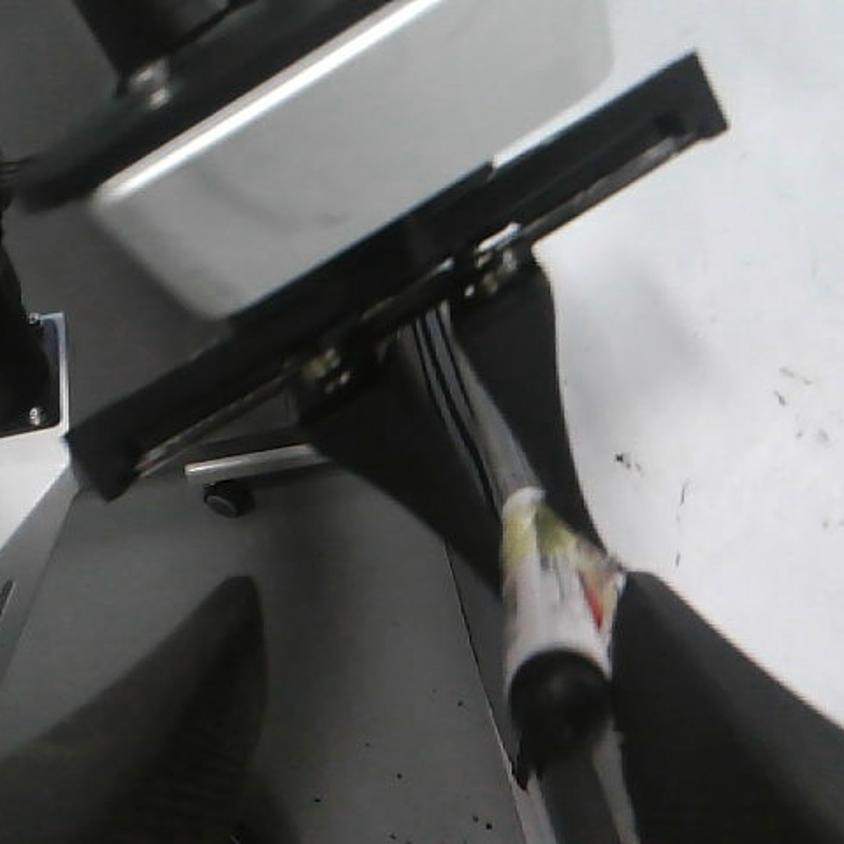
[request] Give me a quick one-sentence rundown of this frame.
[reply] A wrist or gripper camera view with dark gripper fingers in the foreground, a marker-like object with a black end near the right one, a second black two-fingered gripper on a silver body, and a scuffed white surface on the right.
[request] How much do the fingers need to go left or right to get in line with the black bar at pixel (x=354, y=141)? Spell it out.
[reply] Twelve millimetres to the left.
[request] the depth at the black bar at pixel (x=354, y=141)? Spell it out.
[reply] One hundred six millimetres.
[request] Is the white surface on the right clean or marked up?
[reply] Marked with dark specks and scuffs
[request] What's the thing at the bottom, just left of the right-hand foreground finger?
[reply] It's a white cylindrical object with coloured print and a black end, looks like a marker pen.
